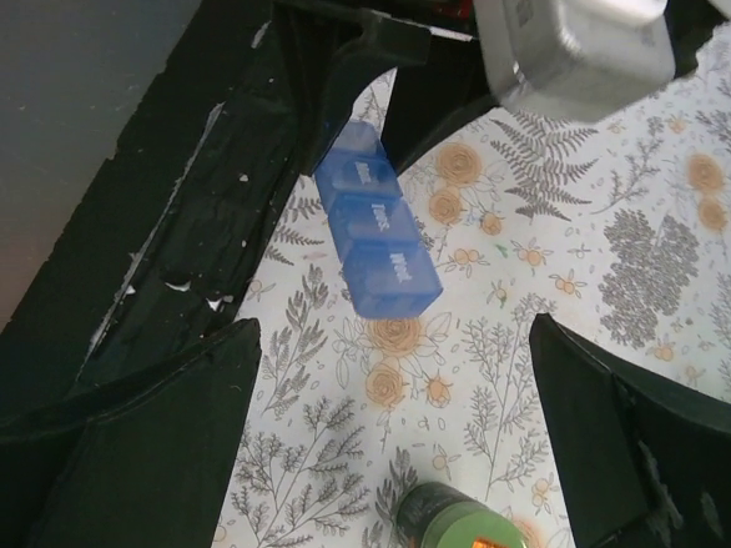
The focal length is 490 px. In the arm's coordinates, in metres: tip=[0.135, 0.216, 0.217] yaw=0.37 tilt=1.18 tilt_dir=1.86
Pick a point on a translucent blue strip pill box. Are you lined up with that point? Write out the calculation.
Translucent blue strip pill box: at (392, 280)
Spot straight below the gripper: (343, 382)
Error right in the image ≈ 0.007 m
Error up in the image ≈ 0.030 m
Image right, in the arm's axes = (cos(yaw), sin(yaw)) = (cos(0.37), sin(0.37)) = (0.932, 0.362)
Image up, in the arm's axes = (-sin(yaw), cos(yaw)) = (-0.362, 0.932)
Move = error right × image right + error up × image up = 0.007 × (0.932, 0.362) + 0.030 × (-0.362, 0.932) = (-0.004, 0.030) m
Goal = tip + move = (0.135, 0.216) + (-0.004, 0.030) = (0.131, 0.246) m
Length of the move = √((-0.004)² + 0.030²) = 0.030 m
Lined up (within 0.02 m)? 0.030 ≥ 0.02, so no
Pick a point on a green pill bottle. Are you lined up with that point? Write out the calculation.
Green pill bottle: at (444, 524)
Spot straight below the gripper: (343, 382)
Error right in the image ≈ 0.044 m
Error up in the image ≈ -0.074 m
Image right, in the arm's axes = (cos(yaw), sin(yaw)) = (cos(0.37), sin(0.37)) = (0.932, 0.362)
Image up, in the arm's axes = (-sin(yaw), cos(yaw)) = (-0.362, 0.932)
Move = error right × image right + error up × image up = 0.044 × (0.932, 0.362) + (-0.074) × (-0.362, 0.932) = (0.068, -0.053) m
Goal = tip + move = (0.135, 0.216) + (0.068, -0.053) = (0.203, 0.163) m
Length of the move = √(0.068² + (-0.053)²) = 0.086 m
Lined up (within 0.02 m)? 0.086 ≥ 0.02, so no
